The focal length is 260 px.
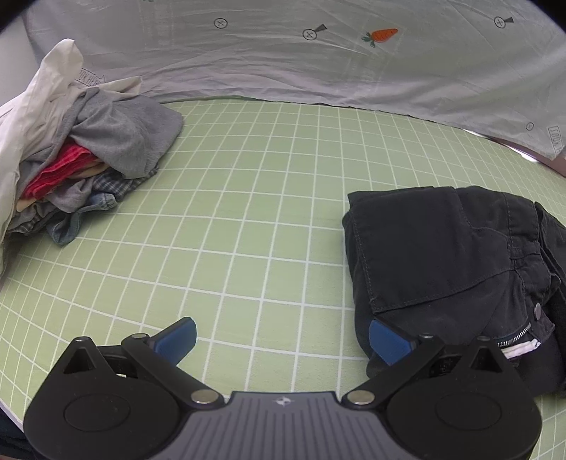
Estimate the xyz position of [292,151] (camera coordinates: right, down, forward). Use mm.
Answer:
(16, -165, 385)

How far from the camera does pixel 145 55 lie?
0.444m

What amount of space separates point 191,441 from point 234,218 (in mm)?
282

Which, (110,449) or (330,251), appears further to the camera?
(330,251)

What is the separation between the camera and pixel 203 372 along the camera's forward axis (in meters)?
0.214

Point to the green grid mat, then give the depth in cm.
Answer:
(247, 212), 31.5 cm

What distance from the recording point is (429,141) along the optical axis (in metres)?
0.421

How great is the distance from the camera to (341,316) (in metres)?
0.243

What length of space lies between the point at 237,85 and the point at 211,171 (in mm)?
294

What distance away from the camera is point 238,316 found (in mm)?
244

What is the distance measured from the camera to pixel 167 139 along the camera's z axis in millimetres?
397

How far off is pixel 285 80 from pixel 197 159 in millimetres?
285

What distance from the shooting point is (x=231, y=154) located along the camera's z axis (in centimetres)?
38.4

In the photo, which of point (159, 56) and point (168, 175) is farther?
point (159, 56)

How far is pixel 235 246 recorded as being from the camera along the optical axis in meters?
0.288

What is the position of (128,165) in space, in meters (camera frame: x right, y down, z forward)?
(-0.216, -0.132, 0.311)

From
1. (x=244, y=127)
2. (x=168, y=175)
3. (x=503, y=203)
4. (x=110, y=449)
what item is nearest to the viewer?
(x=110, y=449)

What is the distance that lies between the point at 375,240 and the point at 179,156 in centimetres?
33.6
